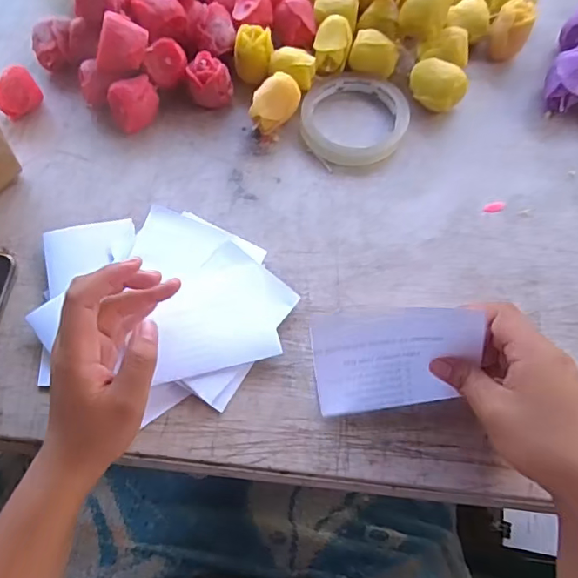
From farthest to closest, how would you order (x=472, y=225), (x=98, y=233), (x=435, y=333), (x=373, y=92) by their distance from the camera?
(x=373, y=92)
(x=472, y=225)
(x=98, y=233)
(x=435, y=333)

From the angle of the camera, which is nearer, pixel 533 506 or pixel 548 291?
pixel 533 506

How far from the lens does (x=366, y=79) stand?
1.644ft

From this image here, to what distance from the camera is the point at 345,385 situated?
36.3 centimetres

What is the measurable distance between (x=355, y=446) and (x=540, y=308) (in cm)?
17.7

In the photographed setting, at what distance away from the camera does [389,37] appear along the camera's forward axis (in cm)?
51.3

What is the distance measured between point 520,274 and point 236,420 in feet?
0.811

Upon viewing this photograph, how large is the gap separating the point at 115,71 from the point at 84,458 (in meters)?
0.328

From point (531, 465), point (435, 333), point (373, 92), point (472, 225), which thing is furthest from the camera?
point (373, 92)

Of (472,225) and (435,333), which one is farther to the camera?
(472,225)

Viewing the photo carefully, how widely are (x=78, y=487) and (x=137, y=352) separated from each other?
0.098 meters

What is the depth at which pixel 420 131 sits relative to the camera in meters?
0.497

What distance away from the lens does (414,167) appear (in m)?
0.477

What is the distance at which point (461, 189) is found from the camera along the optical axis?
0.470m

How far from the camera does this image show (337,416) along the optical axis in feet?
1.197

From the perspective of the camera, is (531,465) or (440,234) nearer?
(531,465)

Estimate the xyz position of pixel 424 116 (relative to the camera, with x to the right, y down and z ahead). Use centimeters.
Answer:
(11.6, -14.9, 50.2)

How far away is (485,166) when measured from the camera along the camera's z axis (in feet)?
1.584

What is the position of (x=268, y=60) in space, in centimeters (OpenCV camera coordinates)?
(-2.1, -19.6, 48.3)

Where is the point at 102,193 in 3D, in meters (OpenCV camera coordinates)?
(-0.162, -0.081, 0.442)

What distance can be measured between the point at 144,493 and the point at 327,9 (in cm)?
46.1

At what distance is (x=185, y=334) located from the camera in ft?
1.207

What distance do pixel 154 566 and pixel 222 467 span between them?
13.9 cm
